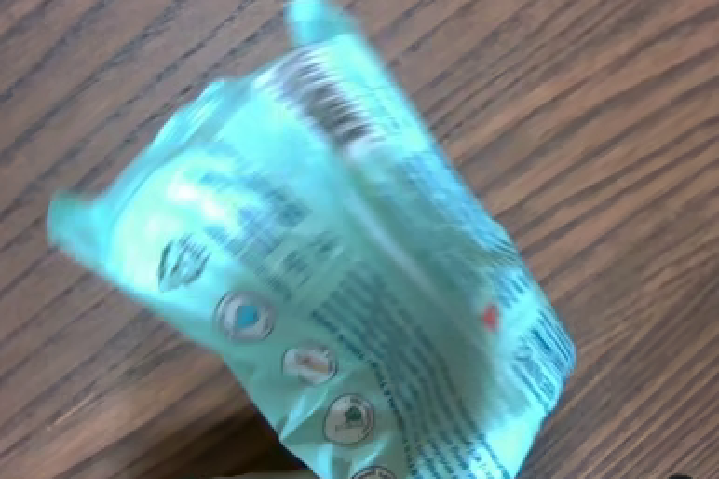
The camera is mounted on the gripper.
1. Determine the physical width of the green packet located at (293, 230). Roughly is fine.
68 mm
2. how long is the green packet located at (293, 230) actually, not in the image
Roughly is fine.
111 mm
